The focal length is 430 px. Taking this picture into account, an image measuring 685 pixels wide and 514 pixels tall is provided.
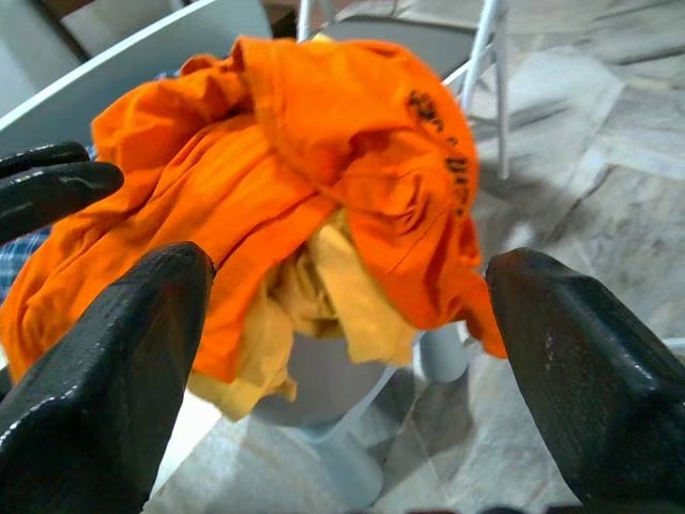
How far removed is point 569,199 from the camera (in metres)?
1.017

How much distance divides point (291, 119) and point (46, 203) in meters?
0.133

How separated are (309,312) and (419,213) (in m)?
0.088

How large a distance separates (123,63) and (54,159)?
11.07 inches

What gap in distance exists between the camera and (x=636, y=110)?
115.3cm

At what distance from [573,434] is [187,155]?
0.291 meters

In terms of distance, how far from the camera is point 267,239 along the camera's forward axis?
250mm

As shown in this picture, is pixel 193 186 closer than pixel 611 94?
Yes

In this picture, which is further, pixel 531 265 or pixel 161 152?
pixel 161 152

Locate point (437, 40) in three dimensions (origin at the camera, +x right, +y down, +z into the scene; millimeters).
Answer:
(176, -401, 811)

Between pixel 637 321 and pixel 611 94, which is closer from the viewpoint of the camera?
pixel 637 321

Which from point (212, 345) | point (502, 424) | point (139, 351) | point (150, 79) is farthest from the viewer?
point (502, 424)

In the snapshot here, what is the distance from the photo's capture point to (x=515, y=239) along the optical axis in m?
0.980

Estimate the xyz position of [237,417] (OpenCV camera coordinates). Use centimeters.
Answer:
(-6.4, 9.9, 25.9)

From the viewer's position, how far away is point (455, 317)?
0.292m

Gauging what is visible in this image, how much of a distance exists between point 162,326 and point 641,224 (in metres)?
1.103

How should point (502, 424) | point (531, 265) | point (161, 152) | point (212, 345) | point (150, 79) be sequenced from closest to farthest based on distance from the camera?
point (531, 265), point (212, 345), point (161, 152), point (150, 79), point (502, 424)

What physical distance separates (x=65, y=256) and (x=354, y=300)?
19.3cm

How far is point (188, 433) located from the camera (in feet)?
2.781

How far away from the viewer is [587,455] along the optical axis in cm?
6.8

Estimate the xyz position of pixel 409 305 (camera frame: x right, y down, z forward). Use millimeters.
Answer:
(40, 32, 264)

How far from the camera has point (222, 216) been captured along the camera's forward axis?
258 mm

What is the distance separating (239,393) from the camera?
0.822 feet
